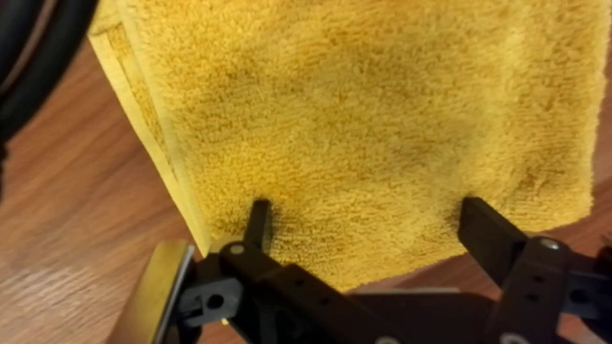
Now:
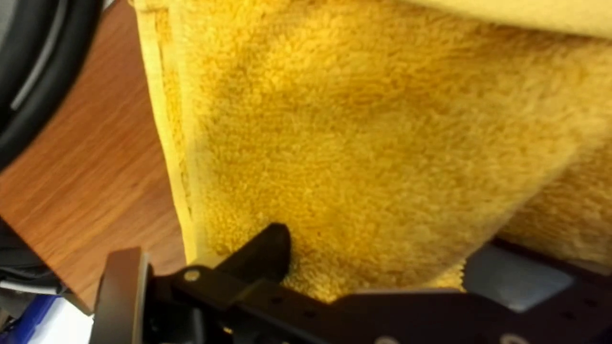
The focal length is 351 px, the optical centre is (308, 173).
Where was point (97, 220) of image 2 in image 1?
out of view
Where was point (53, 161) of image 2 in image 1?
out of view
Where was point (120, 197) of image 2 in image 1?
out of view
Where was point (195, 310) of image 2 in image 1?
on the gripper
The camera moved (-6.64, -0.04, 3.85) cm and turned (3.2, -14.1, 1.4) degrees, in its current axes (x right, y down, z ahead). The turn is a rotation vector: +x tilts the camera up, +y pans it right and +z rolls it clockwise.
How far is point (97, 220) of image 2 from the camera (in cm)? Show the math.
Match in image 1: out of view, so can't triangulate
Depth by eye ≈ 17.0 cm
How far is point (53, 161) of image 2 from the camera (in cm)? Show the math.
Match in image 1: out of view, so can't triangulate
Depth by eye ≈ 16.2 cm
